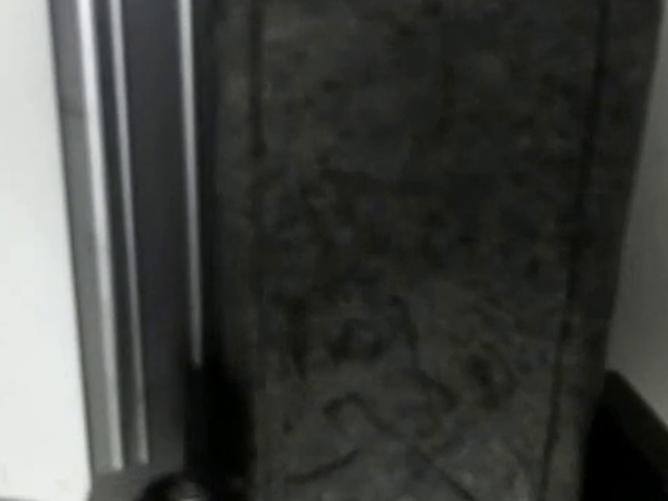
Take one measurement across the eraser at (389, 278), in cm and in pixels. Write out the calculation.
Real size ~ 4.8 cm
Edges: (211, 256), (609, 307)
Apparent size = sqrt((609 - 211)**2 + (307 - 256)**2) = 401 px
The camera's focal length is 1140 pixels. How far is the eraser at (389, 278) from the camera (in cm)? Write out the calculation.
Distance from the camera = focal length * real size / apparent size = 1140 * 4.8 / 401 = 13.6 cm
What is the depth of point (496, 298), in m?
0.136
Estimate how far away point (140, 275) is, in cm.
14.5
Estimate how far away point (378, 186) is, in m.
0.131
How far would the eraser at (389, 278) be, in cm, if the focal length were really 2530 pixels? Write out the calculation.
Distance from the camera = focal length * real size / apparent size = 2530 * 4.8 / 401 = 30.3 cm
